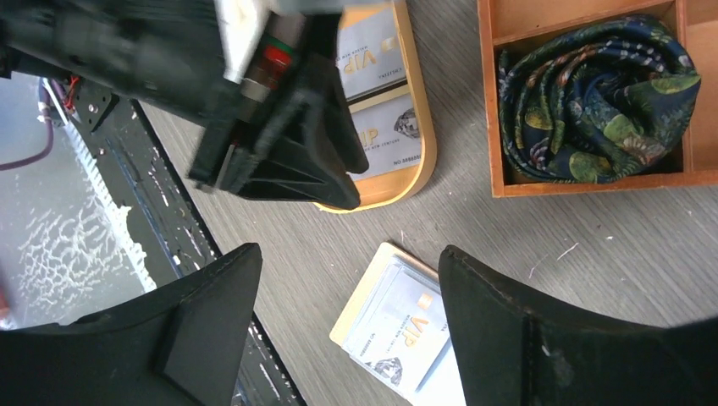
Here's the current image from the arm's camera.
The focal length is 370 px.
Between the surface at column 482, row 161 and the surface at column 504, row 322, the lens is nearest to the surface at column 504, row 322.
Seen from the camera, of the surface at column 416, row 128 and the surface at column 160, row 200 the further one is the surface at column 160, row 200.
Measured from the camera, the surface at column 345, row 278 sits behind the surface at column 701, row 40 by 4.7 inches.
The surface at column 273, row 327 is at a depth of 14.0 inches.
